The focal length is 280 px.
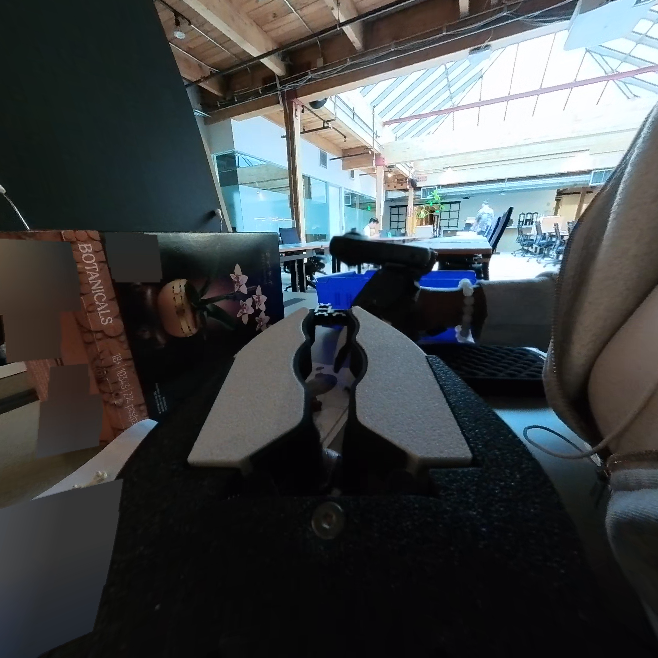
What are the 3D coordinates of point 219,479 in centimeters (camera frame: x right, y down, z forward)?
(-2.4, 3.3, 6.0)

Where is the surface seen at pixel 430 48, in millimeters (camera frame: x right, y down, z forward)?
(1198, -3308, 3255)

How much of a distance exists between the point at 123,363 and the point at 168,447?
0.24 meters

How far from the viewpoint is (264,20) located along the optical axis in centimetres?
334.6

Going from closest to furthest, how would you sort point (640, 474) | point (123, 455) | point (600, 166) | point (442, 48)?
1. point (640, 474)
2. point (123, 455)
3. point (442, 48)
4. point (600, 166)

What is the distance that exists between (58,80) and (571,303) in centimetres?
54.1

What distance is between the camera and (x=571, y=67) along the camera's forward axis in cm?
381.2

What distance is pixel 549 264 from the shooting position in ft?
14.79

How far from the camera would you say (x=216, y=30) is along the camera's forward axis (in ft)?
10.94

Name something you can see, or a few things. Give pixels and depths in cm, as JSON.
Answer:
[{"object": "blue bin", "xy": [338, 289], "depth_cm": 51.5}, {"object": "white booklet page", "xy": [330, 377], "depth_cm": 37.3}]

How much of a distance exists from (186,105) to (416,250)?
1.459ft

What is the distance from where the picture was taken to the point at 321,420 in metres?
0.28

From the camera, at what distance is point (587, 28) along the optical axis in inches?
99.56

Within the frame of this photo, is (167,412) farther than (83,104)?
No

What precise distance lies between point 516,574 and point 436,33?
4727 mm

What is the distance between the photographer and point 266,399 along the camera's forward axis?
0.260 ft

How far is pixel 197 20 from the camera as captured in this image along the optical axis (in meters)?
3.21

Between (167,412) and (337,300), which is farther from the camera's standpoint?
(337,300)
